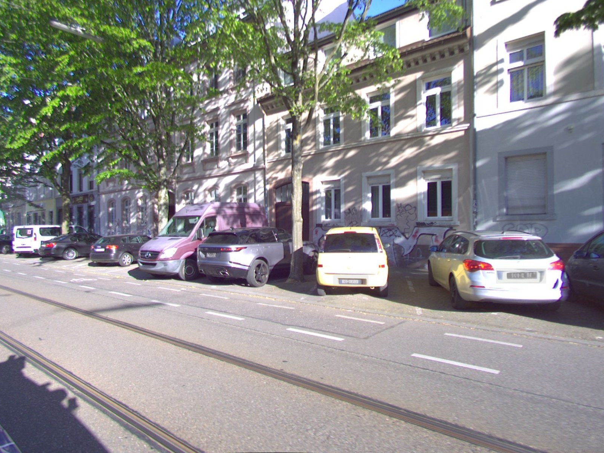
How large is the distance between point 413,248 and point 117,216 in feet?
73.2

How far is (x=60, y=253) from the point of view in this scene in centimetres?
1984

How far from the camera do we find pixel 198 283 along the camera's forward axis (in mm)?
11137

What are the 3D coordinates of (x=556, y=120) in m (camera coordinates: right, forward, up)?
(7.28, 11.39, 2.96)

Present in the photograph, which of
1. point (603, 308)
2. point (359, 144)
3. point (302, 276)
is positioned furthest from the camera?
point (359, 144)

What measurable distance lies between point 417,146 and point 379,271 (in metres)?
6.84

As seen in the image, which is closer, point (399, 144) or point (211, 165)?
point (399, 144)

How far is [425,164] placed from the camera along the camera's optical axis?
44.5ft

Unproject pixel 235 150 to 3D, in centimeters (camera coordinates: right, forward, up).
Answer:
(-352, 1962, 390)

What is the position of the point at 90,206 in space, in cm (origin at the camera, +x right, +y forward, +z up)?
(-1759, 3005, 163)

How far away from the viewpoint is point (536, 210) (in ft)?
38.7

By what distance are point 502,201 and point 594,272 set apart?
547cm

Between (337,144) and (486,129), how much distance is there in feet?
18.3

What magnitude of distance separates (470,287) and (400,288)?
8.95 feet

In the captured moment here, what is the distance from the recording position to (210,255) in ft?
33.8

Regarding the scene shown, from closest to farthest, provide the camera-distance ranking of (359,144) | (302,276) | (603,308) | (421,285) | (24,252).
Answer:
(603,308) → (421,285) → (302,276) → (359,144) → (24,252)

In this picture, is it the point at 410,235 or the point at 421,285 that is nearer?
the point at 421,285

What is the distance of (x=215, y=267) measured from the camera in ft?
33.1

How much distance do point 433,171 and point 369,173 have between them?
2361mm

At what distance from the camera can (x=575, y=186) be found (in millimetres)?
11128

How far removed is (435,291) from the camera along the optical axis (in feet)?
29.8

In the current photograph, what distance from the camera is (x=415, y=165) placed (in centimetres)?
1381

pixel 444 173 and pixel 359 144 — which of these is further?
pixel 359 144
